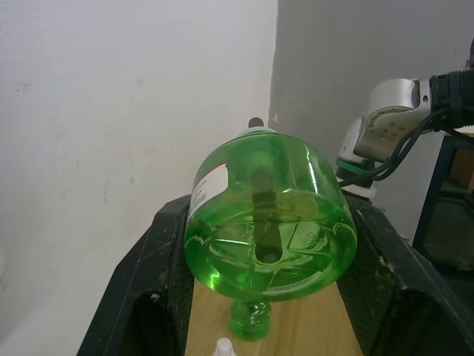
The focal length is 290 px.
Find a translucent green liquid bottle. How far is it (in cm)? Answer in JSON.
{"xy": [270, 233], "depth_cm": 6.8}
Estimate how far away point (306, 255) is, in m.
0.07
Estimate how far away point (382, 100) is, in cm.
26.6
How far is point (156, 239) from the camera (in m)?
0.07
